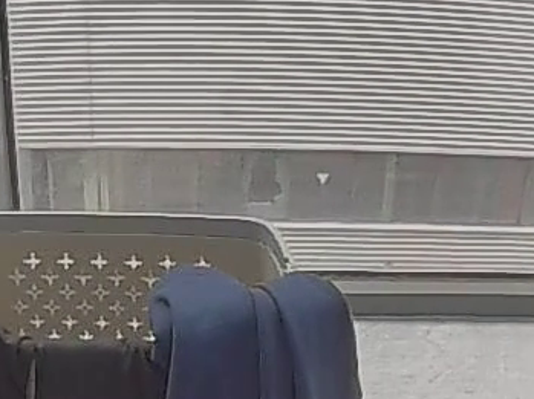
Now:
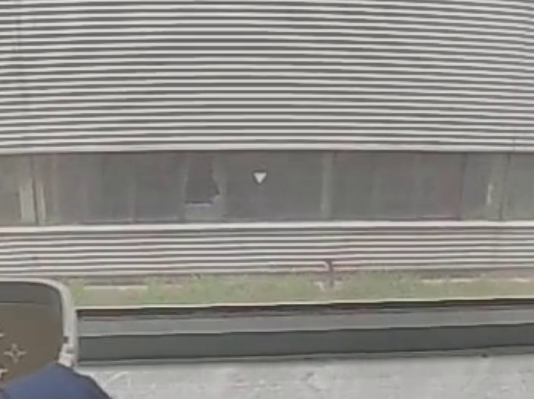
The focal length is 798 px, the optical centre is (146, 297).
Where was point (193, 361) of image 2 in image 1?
hidden
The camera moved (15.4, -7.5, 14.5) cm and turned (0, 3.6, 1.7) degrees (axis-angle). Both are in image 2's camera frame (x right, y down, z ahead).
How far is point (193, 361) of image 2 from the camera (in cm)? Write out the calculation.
In image 1: hidden, so can't triangulate
Estimated depth ≈ 131.0 cm
